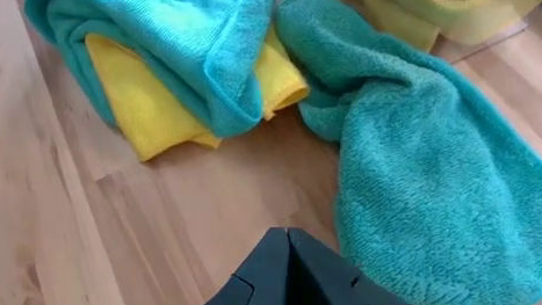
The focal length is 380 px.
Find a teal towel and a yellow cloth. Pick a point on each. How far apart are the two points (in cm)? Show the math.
Teal towel: pixel (468, 229), depth ≈ 21.8 cm
Yellow cloth: pixel (457, 4), depth ≈ 23.1 cm
Difference in the image plane ≈ 13.8 cm
Depth difference = 23.1 − 21.8 = 1.3 cm
Straight-line distance = √(difference in the image plane² + depth difference²) = √(13.8² + 1.3²) = 13.9 cm
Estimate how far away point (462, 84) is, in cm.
25.4
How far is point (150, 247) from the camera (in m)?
0.246
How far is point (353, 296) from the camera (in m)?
0.067
